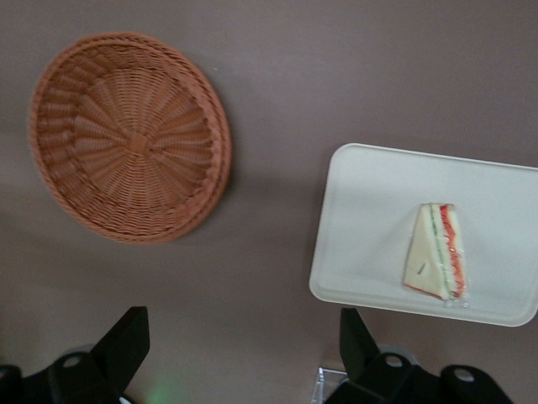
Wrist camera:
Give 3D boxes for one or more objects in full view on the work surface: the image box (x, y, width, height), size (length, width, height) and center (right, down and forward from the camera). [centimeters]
- brown wicker basket: [29, 33, 202, 211], [28.1, 28.0, 5.9], [-19.4, -8.4, 48.2] cm

